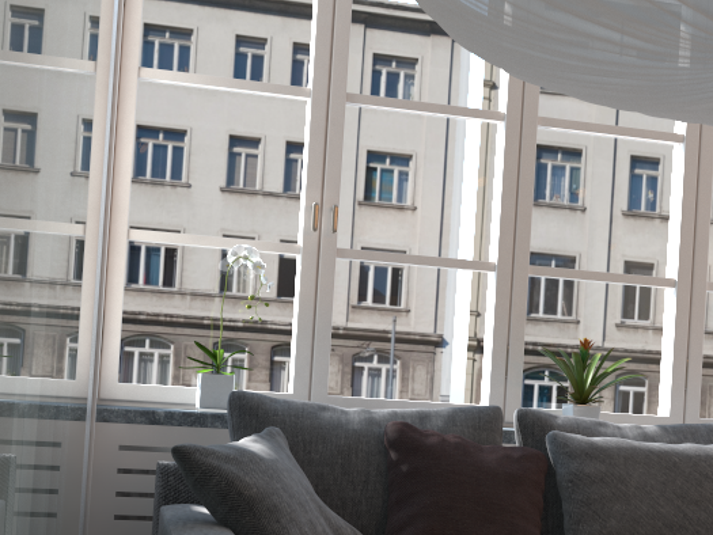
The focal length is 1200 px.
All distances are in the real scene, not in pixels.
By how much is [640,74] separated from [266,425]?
1748mm

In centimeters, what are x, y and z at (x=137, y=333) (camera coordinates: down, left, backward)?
(332, 1084, -6035)

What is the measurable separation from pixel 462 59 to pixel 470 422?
56385mm

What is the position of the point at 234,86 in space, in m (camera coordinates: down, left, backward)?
(-0.60, 0.40, -4.10)

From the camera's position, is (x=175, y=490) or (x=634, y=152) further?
(x=634, y=152)

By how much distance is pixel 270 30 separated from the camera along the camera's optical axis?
60.6 meters

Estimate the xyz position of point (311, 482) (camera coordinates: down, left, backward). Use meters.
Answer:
(0.59, 0.12, -3.29)

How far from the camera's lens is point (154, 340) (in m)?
60.2

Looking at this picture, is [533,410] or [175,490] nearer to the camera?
[175,490]

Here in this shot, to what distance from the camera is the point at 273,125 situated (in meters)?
60.4

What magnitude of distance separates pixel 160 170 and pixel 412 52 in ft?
45.1

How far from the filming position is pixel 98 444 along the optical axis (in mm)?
3588

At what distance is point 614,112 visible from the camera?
5433 cm

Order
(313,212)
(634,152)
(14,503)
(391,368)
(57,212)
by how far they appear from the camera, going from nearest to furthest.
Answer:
(14,503) → (57,212) → (313,212) → (634,152) → (391,368)

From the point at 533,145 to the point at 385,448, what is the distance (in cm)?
140

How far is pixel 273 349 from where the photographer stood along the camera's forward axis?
195ft

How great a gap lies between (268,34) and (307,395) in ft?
190

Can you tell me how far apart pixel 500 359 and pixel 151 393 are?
47.2 inches

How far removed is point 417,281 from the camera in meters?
58.3

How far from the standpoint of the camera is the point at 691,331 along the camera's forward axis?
4.32m

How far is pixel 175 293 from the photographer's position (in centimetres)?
6039

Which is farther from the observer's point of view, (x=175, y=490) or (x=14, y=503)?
(x=175, y=490)

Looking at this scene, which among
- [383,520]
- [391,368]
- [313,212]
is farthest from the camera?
[391,368]
